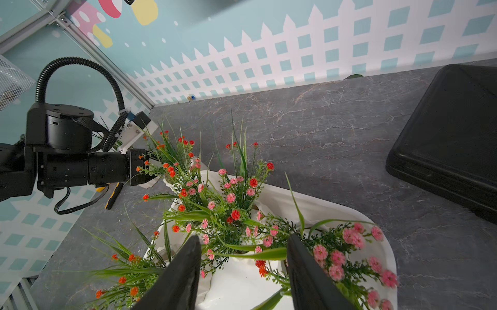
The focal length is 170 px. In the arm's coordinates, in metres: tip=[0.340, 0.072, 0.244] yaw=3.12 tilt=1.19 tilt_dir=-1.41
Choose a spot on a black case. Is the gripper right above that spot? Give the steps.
Black case: at (442, 156)
Going straight down, the gripper lands at: (307, 283)
Gap right in the image ≈ 0.198 m
Gap up in the image ≈ 0.113 m
Image right, in the arm's axes = (cos(yaw), sin(yaw)) = (cos(3.12), sin(3.12)) = (-1.000, 0.022)
Image up, in the arm's axes = (-sin(yaw), cos(yaw)) = (-0.022, -1.000)
Move = gap right × image right + gap up × image up = 0.198 × (-1.000, 0.022) + 0.113 × (-0.022, -1.000) = (-0.200, -0.109) m
Goal = tip + move = (0.340, 0.072) + (-0.200, -0.109) = (0.140, -0.037) m
Distance to move = √((-0.200)² + (-0.109)²) = 0.228 m
Lined up (within 0.02 m)? 0.228 ≥ 0.02, so no
